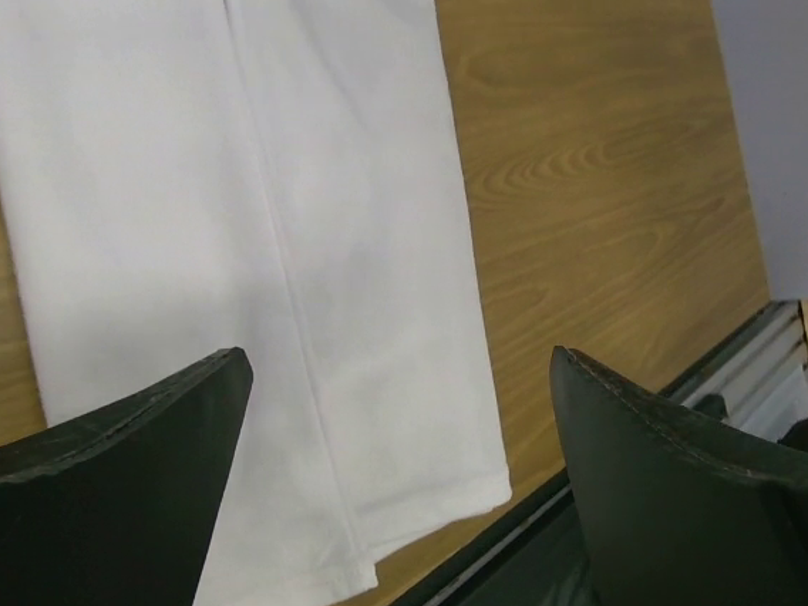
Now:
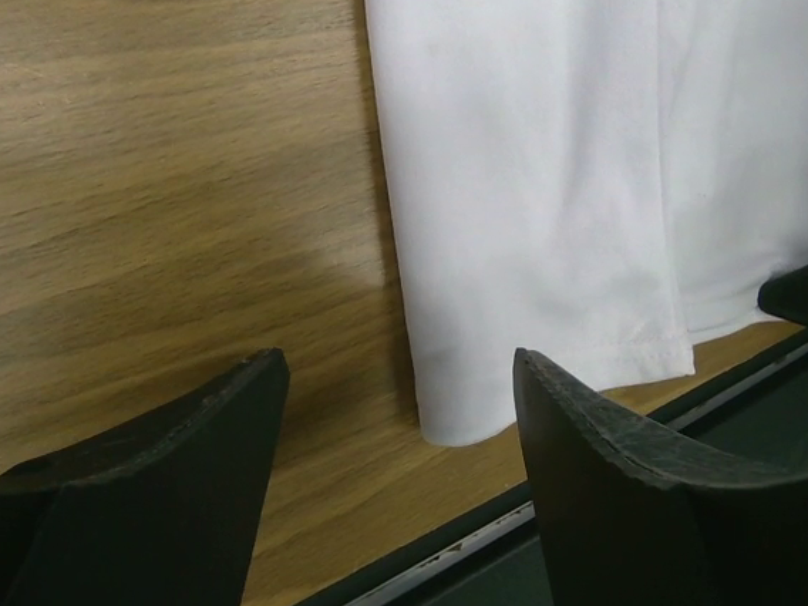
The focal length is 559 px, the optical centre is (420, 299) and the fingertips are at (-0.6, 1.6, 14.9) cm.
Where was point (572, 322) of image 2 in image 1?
[266, 559]
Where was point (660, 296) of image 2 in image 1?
[338, 525]
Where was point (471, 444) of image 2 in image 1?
out of view
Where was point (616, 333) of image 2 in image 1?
[306, 562]
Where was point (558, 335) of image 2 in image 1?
[256, 572]
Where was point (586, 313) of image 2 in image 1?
[277, 549]
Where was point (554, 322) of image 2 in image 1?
[251, 562]
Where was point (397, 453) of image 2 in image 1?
out of view
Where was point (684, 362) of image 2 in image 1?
[366, 577]
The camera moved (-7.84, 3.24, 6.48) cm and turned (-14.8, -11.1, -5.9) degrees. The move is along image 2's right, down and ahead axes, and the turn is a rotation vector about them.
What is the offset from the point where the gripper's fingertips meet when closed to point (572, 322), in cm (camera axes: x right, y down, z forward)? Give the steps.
Match in image 1: (266, 559)
Lens distortion: small
Without the rotation = (266, 559) rotated by (14.8, 11.1, 5.9) degrees = (369, 383)
Disparity in x = 369 - 572 = -203 px
Pixels from centre = 369 - 420 = -51 px
Depth = (focal length * move right - pixels from centre * move ahead) / disparity = (559 * (-7.84) - (-51) * 6.48) / (-203) = (-4382.56 - (-330.48)) / (-203) = -4052.08 / (-203) = 20.0 cm
Right of the camera = (x - centre x) * depth / focal length = (572 - 420) * 20.0 / 559 = 5.4 cm
Down from the camera = (y - centre y) * depth / focal length = (322 - 299) * 20.0 / 559 = 0.8 cm
Offset = (right, down, depth) - fingertips = (5.4, 0.8, 20.0) - (-0.6, 1.6, 14.9) = (6.0, -0.8, 5.1) cm
Would the fingertips close on that exact spot? no
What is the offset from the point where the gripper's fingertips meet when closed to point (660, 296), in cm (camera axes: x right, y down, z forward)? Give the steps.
Match in image 1: (338, 525)
Lens distortion: small
Without the rotation = (338, 525) rotated by (14.8, 11.1, 5.9) degrees = (435, 365)
Disparity in x = 435 - 660 = -225 px
Pixels from centre = 435 - 420 = 15 px
Depth = (focal length * move right - pixels from centre * move ahead) / disparity = (559 * (-7.84) - 15 * 6.48) / (-225) = (-4382.56 - 97.2) / (-225) = -4479.76 / (-225) = 19.9 cm
Right of the camera = (x - centre x) * depth / focal length = (660 - 420) * 19.9 / 559 = 8.5 cm
Down from the camera = (y - centre y) * depth / focal length = (296 - 299) * 19.9 / 559 = -0.1 cm
Offset = (right, down, depth) - fingertips = (8.5, -0.1, 19.9) - (-0.6, 1.6, 14.9) = (9.1, -1.7, 5.0) cm
Would the fingertips close on that exact spot? no
